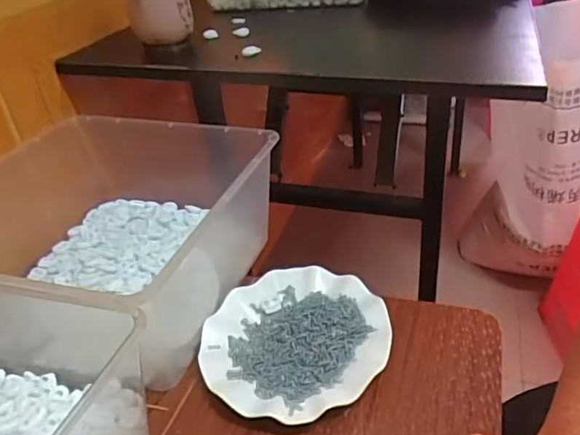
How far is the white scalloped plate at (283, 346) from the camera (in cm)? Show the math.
Edges: (199, 345), (391, 345)
Physical size ≈ 19.3 cm
Size in pixels = 391 − 199 = 192 px
Focal length ≈ 520 px
Distance = focal length × physical size ÷ size in pixels = 520 × 19.3 ÷ 192 = 52.3 cm
